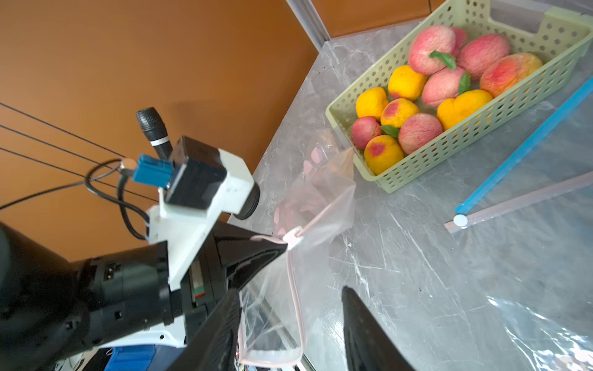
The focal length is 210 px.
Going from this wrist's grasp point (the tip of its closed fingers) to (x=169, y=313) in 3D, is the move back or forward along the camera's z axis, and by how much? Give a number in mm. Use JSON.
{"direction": "forward", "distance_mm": 54}

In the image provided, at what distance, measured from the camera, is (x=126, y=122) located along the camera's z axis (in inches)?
19.03

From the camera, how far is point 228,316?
0.078 metres

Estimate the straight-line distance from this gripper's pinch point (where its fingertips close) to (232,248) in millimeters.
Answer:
94

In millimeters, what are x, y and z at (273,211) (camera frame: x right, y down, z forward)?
(-46, 74, 558)

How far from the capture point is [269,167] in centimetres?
64.0

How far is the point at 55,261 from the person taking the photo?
11.7 cm

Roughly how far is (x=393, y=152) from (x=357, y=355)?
0.336 metres

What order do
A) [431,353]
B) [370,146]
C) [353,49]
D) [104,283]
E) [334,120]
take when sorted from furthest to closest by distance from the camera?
[353,49]
[334,120]
[370,146]
[431,353]
[104,283]

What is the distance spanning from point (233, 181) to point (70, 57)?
1.761ft

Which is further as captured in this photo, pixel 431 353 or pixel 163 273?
pixel 431 353

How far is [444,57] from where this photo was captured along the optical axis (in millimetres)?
320

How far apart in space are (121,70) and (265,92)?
14.30 inches

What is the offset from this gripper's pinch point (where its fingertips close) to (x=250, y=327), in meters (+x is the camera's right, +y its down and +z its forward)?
(-0.089, 0.249, 0.362)

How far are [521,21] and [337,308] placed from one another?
489 millimetres

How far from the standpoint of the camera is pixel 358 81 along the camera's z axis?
0.425m

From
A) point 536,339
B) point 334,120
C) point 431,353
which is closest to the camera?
point 536,339

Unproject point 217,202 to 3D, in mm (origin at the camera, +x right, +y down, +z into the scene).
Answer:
(-44, 12, 126)

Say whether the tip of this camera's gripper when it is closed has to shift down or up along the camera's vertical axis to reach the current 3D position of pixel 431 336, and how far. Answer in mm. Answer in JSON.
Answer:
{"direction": "down", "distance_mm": 142}

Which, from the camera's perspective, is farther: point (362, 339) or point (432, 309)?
point (432, 309)

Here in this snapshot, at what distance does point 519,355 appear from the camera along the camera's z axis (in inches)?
9.00

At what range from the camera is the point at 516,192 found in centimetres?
27.5

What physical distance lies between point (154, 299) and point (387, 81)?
1.644 ft

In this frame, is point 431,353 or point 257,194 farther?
point 257,194

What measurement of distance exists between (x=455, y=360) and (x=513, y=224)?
0.176 metres

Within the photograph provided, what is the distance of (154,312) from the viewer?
145 millimetres

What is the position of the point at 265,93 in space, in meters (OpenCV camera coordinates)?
(-0.080, -0.263, 0.672)
